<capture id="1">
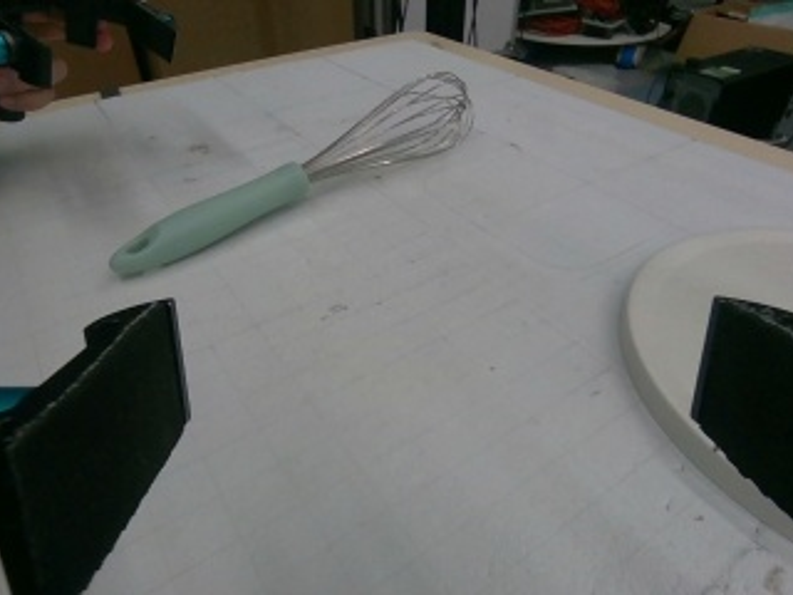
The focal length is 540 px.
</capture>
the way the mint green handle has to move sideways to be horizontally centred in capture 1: right.
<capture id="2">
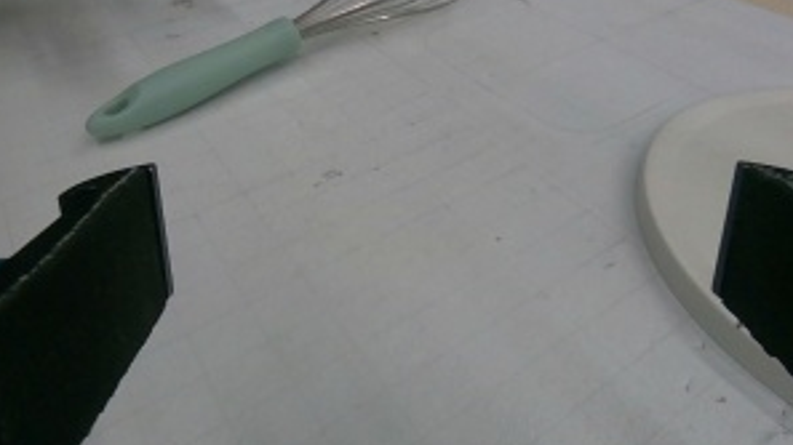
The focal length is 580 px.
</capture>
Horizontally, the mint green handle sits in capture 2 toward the left.
